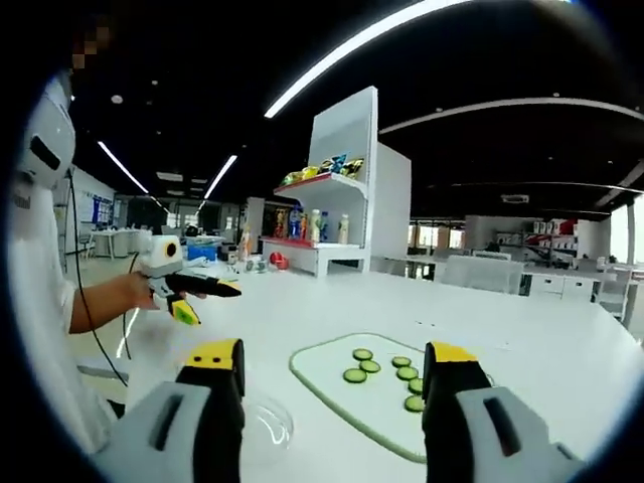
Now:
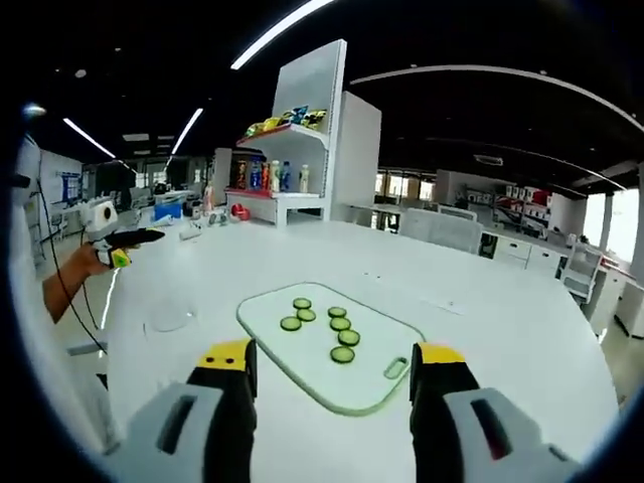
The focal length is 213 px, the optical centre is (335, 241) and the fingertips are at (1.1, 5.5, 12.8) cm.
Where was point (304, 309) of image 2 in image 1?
[366, 360]
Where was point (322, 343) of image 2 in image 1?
[393, 394]
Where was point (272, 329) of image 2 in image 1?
[334, 381]
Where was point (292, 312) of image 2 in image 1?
[354, 364]
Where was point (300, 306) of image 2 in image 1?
[361, 357]
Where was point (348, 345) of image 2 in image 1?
[419, 394]
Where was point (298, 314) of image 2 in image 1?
[361, 365]
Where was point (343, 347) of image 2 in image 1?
[415, 396]
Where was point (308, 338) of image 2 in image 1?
[376, 390]
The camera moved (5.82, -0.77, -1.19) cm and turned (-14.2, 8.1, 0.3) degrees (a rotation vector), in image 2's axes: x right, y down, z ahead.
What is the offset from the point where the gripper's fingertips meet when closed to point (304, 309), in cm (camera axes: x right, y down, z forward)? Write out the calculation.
Same point in image 1: (366, 360)
Lens distortion: too large to triangulate
Depth by eye ~ 34.7 cm
Right of the camera ~ -5.3 cm
Down from the camera ~ 11.5 cm
From the fingertips = (right, down, depth) - fingertips = (-5.3, 11.5, 34.7) - (1.1, 5.5, 12.8) = (-6.4, 6.0, 21.9) cm
Would closing now pinch that exact spot? no
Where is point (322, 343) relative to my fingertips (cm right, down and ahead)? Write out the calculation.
Same point in image 1: (393, 394)
Lens distortion: too large to triangulate
Depth by eye ~ 27.4 cm
Right of the camera ~ -1.8 cm
Down from the camera ~ 14.3 cm
From the fingertips = (right, down, depth) - fingertips = (-1.8, 14.3, 27.4) - (1.1, 5.5, 12.8) = (-2.9, 8.8, 14.6) cm
Would closing now pinch that exact spot? no
